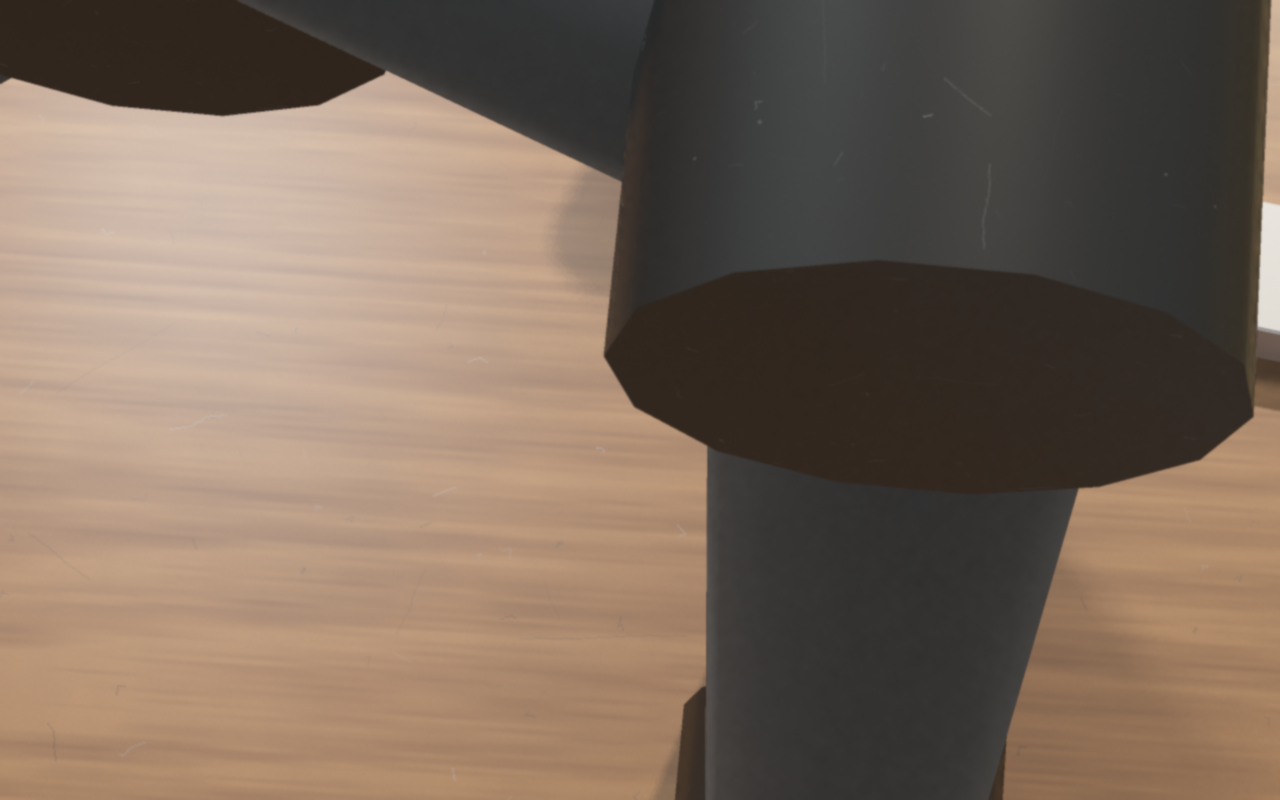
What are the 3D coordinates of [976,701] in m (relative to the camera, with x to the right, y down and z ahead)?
(0.060, 0.053, 0.670)

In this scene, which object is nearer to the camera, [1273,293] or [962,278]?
[962,278]

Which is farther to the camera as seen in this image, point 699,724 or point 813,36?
point 699,724

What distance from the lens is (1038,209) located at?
43.5 cm

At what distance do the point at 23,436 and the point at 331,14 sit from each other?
560 millimetres

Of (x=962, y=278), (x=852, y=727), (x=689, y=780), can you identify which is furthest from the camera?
(x=689, y=780)

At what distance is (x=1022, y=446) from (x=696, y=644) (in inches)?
22.50

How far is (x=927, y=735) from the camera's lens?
0.679 meters

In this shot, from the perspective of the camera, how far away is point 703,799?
914 millimetres

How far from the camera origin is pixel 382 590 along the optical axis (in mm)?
1059

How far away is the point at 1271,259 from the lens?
1.070 metres

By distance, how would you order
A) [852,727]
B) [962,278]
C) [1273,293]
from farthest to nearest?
1. [1273,293]
2. [852,727]
3. [962,278]

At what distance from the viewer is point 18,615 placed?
105.6 cm

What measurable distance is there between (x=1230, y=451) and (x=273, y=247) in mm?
281

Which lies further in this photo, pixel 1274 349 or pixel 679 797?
pixel 1274 349

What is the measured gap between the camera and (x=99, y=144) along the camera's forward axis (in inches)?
43.52

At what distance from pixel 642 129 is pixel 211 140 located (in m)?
0.650

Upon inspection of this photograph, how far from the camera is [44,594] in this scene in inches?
41.66

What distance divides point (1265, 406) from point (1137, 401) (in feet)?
2.041

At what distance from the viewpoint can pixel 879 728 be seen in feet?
2.199

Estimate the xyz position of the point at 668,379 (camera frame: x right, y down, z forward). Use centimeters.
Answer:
(0.4, -0.3, 47.6)

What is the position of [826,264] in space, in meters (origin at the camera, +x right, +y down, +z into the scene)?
(0.021, -0.016, 0.435)

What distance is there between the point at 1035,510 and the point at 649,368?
119 millimetres
